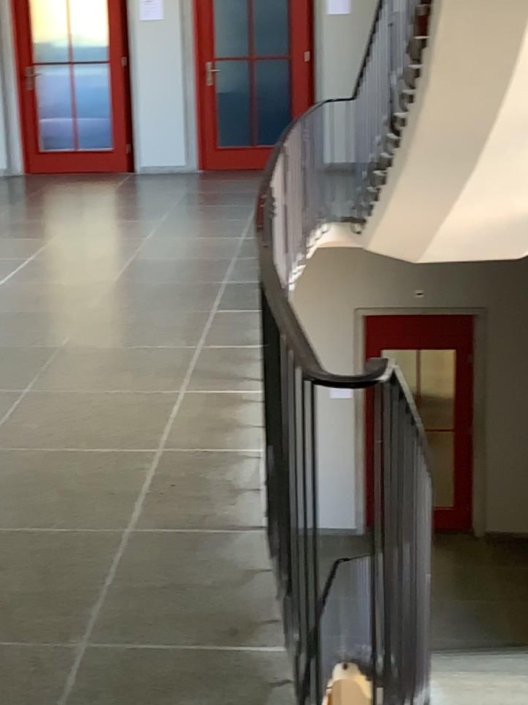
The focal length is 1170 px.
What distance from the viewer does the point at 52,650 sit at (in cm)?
307

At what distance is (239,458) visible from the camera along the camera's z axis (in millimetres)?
4303

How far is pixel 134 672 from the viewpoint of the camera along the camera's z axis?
297 cm

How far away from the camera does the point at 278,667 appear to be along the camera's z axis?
301 cm

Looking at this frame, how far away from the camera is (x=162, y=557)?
11.7ft

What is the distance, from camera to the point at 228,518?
3827mm
